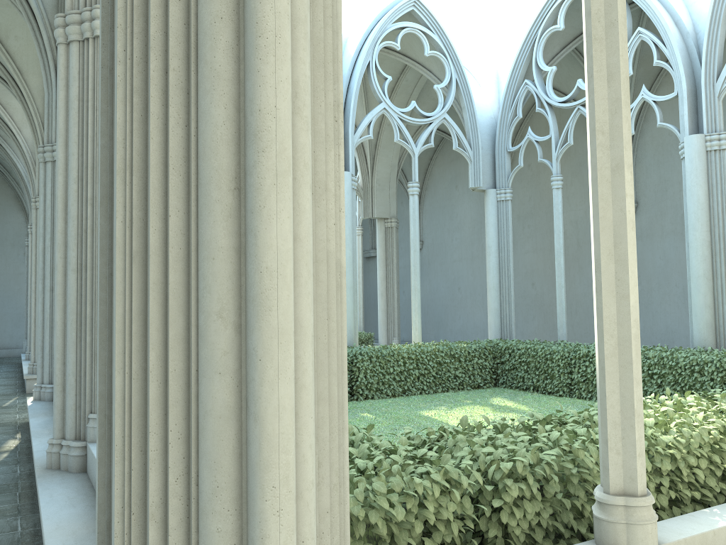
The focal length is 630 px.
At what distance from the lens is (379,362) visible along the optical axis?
419 inches

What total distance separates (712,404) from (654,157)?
1189cm

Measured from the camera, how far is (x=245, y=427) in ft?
5.38

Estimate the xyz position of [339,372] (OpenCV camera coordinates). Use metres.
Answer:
(-0.07, 0.32, 1.98)

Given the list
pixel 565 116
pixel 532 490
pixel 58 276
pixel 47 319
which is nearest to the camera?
pixel 532 490

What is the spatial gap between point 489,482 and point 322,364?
4.72 ft

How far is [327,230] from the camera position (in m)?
1.94

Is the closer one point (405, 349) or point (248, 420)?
point (248, 420)

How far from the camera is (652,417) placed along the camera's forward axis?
3.63 meters

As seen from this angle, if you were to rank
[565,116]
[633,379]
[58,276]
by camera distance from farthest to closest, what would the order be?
[565,116] > [58,276] > [633,379]

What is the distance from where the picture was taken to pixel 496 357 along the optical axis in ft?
39.6

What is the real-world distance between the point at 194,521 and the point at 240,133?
3.38 ft

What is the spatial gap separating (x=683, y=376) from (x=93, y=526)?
762 centimetres

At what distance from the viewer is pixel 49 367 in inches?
355

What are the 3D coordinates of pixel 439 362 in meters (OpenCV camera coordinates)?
(1.39, 1.63, 11.34)

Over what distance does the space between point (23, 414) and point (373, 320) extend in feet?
57.4

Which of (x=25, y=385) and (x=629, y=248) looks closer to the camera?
(x=629, y=248)

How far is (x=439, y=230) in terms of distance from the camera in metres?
22.4

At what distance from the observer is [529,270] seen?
18.5 metres

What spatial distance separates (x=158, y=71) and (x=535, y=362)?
10.3 m

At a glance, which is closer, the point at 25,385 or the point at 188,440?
the point at 188,440

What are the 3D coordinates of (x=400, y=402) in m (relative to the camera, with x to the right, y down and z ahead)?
(0.61, 2.09, 10.16)

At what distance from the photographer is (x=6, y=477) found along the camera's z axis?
242 inches
